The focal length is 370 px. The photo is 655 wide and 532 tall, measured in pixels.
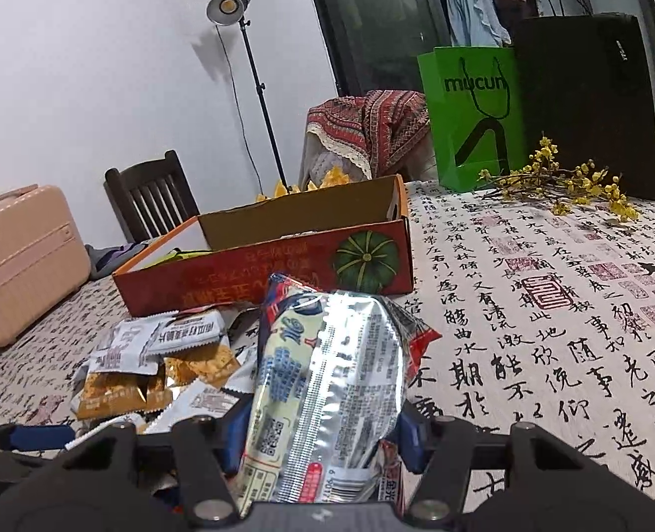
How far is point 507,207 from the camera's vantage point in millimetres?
504

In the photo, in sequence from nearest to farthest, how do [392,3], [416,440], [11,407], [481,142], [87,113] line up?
[416,440]
[11,407]
[481,142]
[87,113]
[392,3]

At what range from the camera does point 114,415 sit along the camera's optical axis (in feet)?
0.769

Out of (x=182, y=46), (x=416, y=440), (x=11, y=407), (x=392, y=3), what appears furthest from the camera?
(x=392, y=3)

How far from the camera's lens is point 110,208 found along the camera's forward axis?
0.972 metres

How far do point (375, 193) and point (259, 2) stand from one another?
178.8cm

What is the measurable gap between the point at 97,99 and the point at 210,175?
0.734 metres

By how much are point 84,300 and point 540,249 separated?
697 mm

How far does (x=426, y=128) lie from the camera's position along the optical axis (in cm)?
116.3

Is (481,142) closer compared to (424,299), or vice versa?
(424,299)

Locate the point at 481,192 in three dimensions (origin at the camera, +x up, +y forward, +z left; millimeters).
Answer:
(134, 598, -267)

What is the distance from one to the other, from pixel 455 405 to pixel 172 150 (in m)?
1.372

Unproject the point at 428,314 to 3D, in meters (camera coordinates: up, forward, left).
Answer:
(-0.038, 0.290, -0.082)

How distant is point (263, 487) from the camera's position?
4.00 inches

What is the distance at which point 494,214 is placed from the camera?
0.487m

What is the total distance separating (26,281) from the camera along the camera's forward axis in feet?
1.676

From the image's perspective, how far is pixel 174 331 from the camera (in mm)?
266

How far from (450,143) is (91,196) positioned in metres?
0.930

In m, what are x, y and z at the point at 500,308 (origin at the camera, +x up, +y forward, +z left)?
(-0.031, 0.274, -0.139)

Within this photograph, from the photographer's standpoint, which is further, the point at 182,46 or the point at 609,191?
the point at 182,46

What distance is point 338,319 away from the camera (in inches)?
5.76

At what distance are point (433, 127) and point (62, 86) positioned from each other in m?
1.003

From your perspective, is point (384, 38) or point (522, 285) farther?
point (384, 38)
